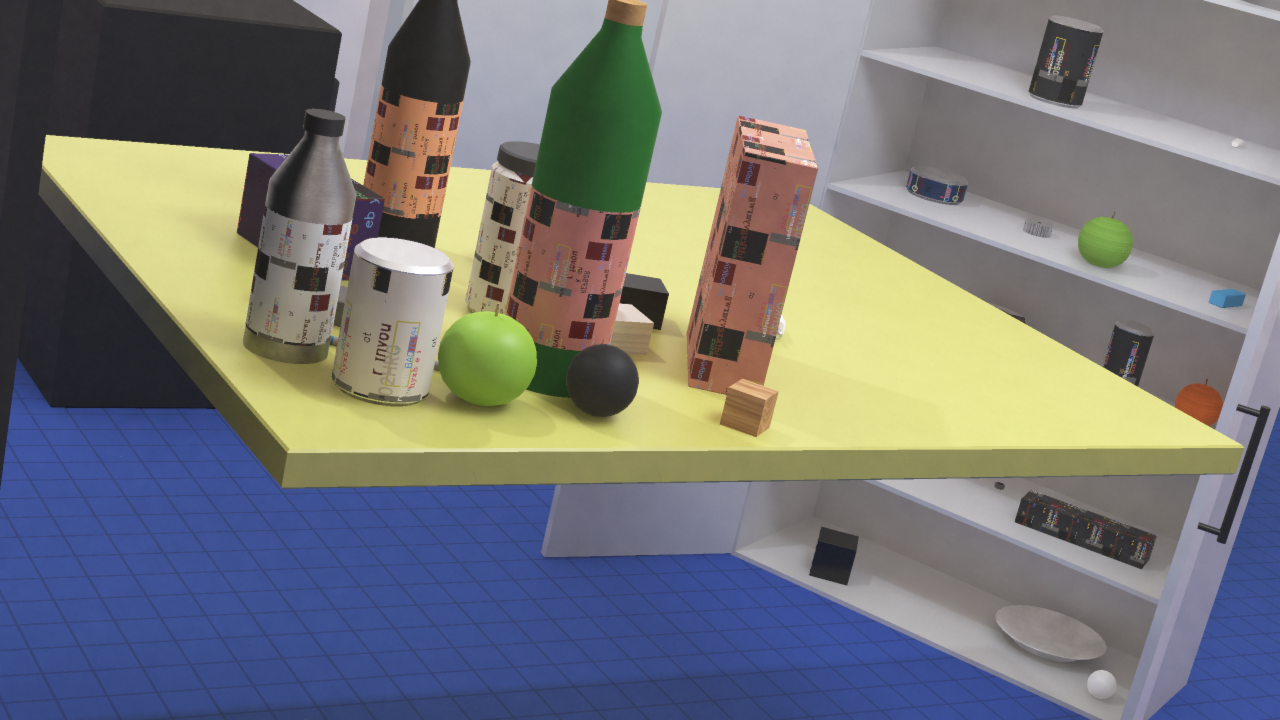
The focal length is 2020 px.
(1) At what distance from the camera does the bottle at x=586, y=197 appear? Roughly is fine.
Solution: 1.5 m
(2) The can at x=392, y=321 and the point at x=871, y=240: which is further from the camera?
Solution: the point at x=871, y=240
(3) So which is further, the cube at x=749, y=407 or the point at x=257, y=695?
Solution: the point at x=257, y=695
